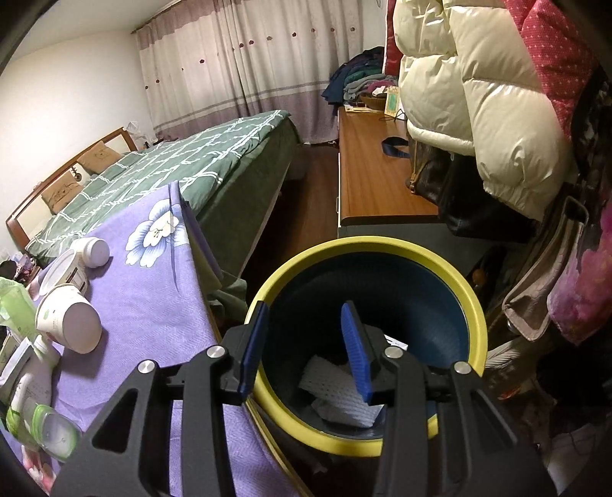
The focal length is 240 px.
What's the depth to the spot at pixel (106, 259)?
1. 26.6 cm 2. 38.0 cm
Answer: 1
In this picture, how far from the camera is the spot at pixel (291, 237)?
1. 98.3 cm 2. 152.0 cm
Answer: 2
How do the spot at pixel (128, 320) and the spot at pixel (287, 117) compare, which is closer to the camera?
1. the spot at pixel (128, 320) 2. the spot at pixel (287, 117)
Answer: 1
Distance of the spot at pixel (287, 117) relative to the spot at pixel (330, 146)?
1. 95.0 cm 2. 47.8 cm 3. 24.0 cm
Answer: 1
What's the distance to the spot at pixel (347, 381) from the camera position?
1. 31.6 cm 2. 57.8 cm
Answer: 1
